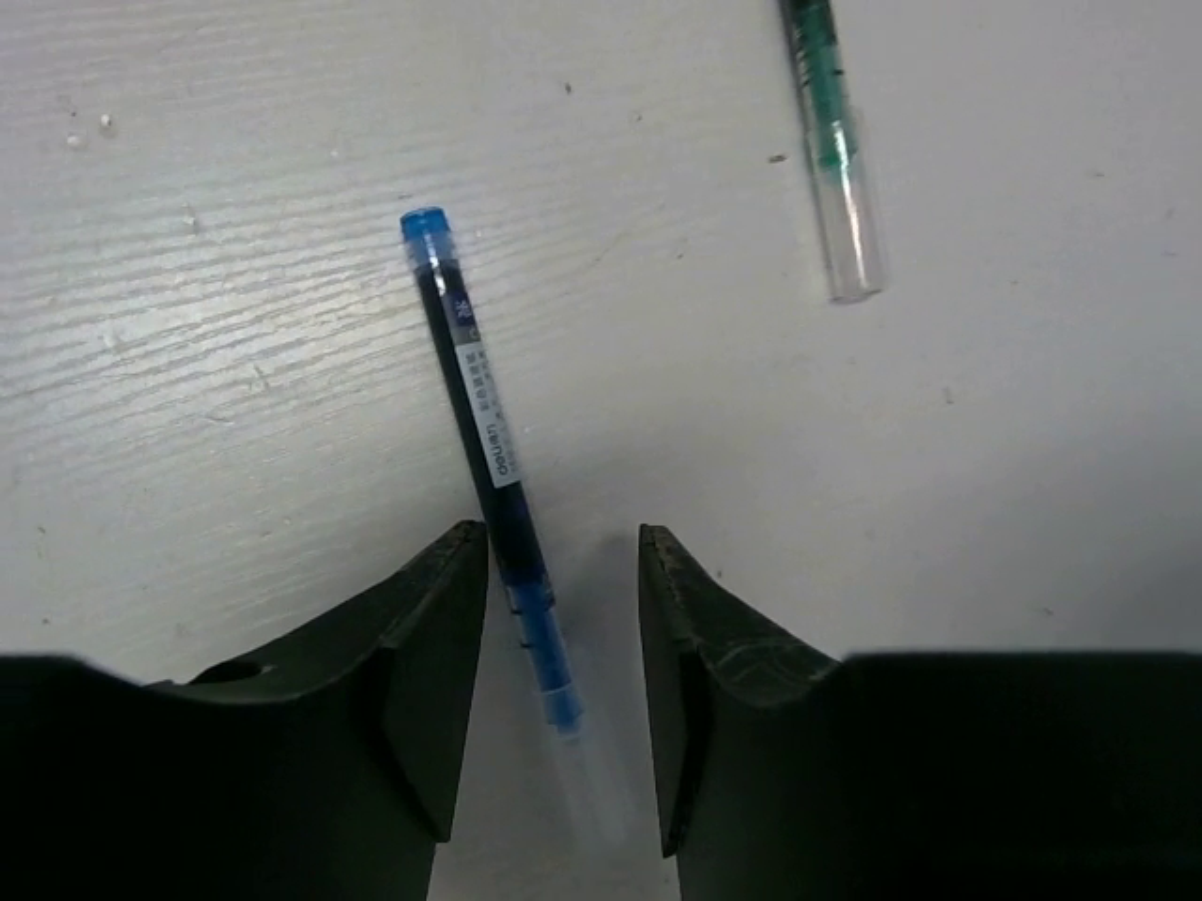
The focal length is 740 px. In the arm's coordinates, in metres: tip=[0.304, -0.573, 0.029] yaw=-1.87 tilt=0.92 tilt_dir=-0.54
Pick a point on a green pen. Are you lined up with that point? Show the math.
Green pen: at (829, 121)
Where the gripper would land if lowered straight down: (546, 533)
Gap right in the image ~ 0.065 m
Gap up in the image ~ 0.095 m
Image right, in the arm's axes = (cos(yaw), sin(yaw)) = (cos(-1.87), sin(-1.87)) = (-0.295, -0.956)
Image up, in the arm's axes = (-sin(yaw), cos(yaw)) = (0.956, -0.295)
Move = gap right * image right + gap up * image up = 0.065 * (-0.295, -0.956) + 0.095 * (0.956, -0.295) = (0.072, -0.090) m
Goal = tip + move = (0.304, -0.573) + (0.072, -0.090) = (0.376, -0.663) m
Distance to move = sqrt(0.072**2 + (-0.090)**2) = 0.115 m
Lined up (within 0.02 m)? 0.115 >= 0.02, so no
